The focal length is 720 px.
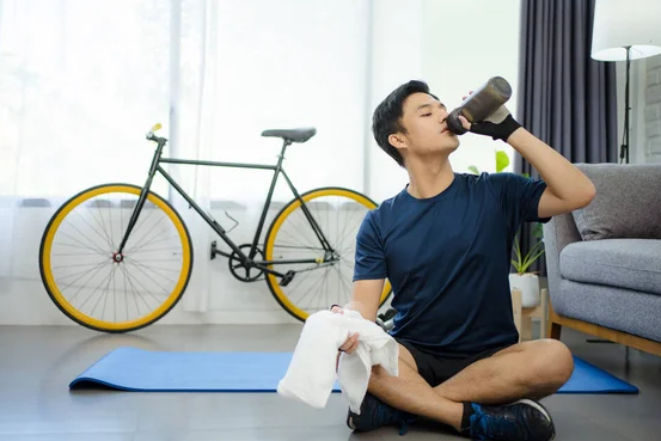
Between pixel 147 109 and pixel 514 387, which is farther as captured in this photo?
pixel 147 109

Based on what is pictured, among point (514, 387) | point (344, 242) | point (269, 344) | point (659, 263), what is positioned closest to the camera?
point (514, 387)

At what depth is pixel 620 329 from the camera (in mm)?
2274

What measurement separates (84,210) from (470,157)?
6.40 ft

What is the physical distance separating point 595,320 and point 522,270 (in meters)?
0.88

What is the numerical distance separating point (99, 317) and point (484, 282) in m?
2.26

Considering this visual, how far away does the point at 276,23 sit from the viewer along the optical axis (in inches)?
139

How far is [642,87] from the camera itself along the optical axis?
3913mm

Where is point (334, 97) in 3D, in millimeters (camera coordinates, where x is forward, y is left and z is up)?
(3595, -18, 614)

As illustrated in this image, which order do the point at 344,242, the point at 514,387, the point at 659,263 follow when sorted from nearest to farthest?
the point at 514,387, the point at 659,263, the point at 344,242

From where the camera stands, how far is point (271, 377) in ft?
7.45

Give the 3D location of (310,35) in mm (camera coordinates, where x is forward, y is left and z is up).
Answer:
(3567, 101, 918)

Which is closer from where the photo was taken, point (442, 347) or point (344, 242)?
point (442, 347)

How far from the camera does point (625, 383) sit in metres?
2.22

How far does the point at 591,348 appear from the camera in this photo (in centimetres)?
296

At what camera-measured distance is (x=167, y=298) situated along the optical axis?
3352 mm

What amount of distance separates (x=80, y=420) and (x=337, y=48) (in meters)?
2.38

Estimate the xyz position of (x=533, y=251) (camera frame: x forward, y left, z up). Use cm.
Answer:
(361, -101, -16)

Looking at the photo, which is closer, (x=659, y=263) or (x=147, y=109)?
(x=659, y=263)

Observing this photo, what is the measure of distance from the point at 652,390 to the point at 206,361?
1432 mm

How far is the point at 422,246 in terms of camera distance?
5.52 ft

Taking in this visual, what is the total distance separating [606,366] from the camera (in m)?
2.57

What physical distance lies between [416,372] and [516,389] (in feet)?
0.74
